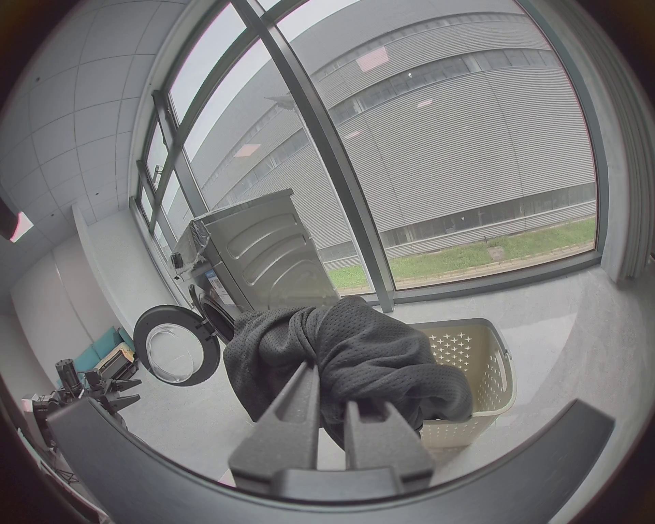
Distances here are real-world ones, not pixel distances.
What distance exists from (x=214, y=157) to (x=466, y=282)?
2.08 meters

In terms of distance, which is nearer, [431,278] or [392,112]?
[392,112]

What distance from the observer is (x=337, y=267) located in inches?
46.32

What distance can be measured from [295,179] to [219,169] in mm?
838

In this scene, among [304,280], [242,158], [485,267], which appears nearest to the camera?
[304,280]

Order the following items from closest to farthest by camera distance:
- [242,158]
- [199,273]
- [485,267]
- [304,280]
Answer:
[199,273] → [304,280] → [485,267] → [242,158]

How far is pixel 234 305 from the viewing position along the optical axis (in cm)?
42.1

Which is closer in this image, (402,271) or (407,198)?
(407,198)

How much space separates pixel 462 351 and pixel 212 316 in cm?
96.0

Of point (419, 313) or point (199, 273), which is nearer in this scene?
point (199, 273)

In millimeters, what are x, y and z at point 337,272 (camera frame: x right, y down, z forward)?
(64, 75, 1197)

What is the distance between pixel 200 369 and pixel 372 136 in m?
1.43

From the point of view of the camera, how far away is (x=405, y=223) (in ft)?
2.89

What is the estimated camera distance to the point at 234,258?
0.43m

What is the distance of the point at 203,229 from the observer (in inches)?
14.51

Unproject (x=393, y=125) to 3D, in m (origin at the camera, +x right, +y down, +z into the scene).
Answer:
(0.302, -0.632, 0.670)

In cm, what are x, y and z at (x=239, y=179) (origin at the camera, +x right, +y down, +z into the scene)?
(-68.3, -62.9, 120.6)

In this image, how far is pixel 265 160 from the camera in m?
1.03

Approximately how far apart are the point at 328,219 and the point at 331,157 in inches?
14.12

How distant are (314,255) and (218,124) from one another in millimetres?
1403

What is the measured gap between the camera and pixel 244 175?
3.827ft

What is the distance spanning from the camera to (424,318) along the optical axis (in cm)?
85.3

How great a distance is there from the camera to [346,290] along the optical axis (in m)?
1.24
